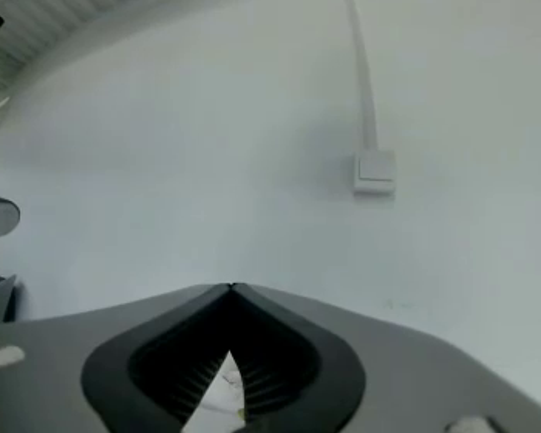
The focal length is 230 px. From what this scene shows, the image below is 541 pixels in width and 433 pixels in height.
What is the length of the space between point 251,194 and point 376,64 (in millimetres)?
478

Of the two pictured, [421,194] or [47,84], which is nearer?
[421,194]

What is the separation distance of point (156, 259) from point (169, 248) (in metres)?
0.051

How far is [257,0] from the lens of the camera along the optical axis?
0.633 metres

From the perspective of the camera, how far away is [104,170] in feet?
2.251

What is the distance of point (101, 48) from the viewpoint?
84.8 centimetres

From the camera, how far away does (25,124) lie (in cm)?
96.7

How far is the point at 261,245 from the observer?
53.4cm

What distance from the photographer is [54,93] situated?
2.978 feet

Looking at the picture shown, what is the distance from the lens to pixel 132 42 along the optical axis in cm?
77.6

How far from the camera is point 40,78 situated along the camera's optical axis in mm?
1034

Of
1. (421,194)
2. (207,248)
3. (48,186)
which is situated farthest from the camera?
(48,186)

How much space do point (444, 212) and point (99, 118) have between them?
3.869 ft

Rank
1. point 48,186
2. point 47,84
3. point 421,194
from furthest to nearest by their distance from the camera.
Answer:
point 47,84
point 48,186
point 421,194

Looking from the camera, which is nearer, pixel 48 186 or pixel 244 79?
pixel 244 79

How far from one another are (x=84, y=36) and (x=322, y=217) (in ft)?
6.098

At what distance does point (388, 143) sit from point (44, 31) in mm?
2617

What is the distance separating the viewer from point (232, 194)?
22.20 inches

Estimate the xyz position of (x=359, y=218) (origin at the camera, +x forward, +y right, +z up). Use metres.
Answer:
(0.494, 0.189, -0.008)

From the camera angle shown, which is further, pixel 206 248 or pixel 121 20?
pixel 121 20

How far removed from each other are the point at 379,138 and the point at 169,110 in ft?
2.043

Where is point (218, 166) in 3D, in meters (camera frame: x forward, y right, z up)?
(0.582, -0.134, 0.129)

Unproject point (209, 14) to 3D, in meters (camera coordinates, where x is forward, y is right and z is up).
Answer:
(0.679, -0.220, 0.792)
